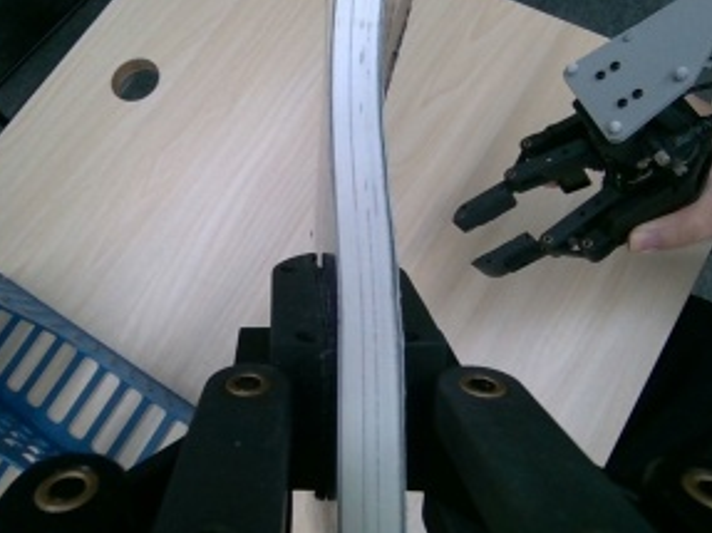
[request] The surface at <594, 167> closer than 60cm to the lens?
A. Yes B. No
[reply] A.
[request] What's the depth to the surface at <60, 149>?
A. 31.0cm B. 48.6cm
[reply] B.
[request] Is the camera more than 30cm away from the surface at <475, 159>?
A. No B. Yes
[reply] B.
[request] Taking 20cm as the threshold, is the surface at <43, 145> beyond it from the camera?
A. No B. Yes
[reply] B.
